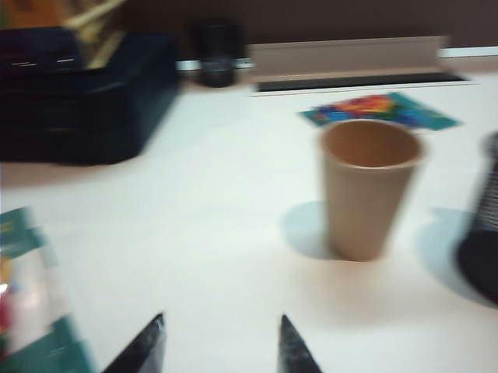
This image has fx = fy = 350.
How far do the fingertips need to slide left or right to match up with the paper cup, in cm? Roughly is fine. Spell it out.

Eight centimetres right

How much does the wrist need to advance for the fingertips to be even with the pen container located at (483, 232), in cm? Roughly is fine. Spell it out.

Fourteen centimetres

Moving forward 18 centimetres along where it's aimed, does the hand stay short of the paper cup? Yes or no?

No

So is the pen container left of the fingers, or right of them?

Right

